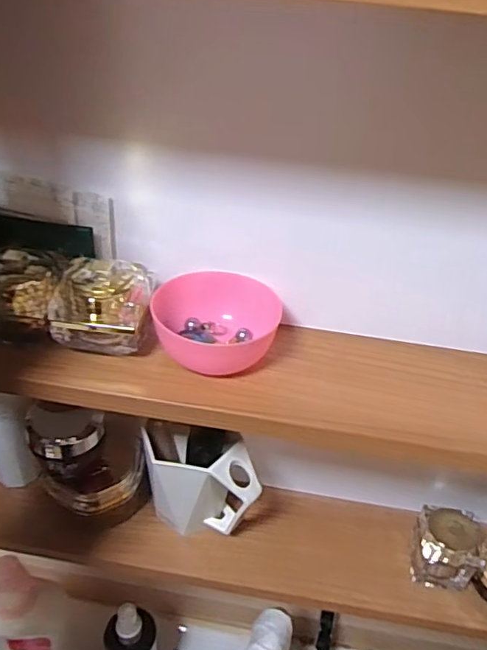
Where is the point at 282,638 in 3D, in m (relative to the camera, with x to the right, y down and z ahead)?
(0.038, 0.307, 0.544)

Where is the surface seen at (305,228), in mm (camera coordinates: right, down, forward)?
(46, -71, 413)

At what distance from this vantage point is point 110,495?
18.99 inches

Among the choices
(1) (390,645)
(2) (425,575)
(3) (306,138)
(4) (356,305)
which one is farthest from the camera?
(1) (390,645)

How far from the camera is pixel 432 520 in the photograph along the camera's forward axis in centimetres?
47.4

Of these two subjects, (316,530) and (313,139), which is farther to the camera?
(316,530)

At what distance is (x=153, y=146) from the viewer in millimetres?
368

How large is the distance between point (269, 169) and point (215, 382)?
155 mm

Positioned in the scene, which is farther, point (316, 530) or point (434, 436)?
point (316, 530)

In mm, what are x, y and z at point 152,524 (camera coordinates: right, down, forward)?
(-82, 180, 503)

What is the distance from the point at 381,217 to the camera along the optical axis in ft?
1.341

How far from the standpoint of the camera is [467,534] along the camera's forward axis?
457 mm

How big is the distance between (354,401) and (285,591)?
7.99 inches

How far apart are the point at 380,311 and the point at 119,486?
0.268 m

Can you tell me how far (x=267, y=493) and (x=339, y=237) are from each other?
0.261 m

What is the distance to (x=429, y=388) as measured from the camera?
1.251 ft

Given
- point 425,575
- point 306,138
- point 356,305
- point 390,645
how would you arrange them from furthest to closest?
point 390,645, point 425,575, point 356,305, point 306,138

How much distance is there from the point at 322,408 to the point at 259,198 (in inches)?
6.13

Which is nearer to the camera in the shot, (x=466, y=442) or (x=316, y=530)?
(x=466, y=442)

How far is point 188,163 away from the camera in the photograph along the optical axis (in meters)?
0.381

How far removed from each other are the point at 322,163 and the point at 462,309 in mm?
149

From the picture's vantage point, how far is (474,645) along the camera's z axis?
710 mm

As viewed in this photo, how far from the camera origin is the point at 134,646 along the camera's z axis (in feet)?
1.969
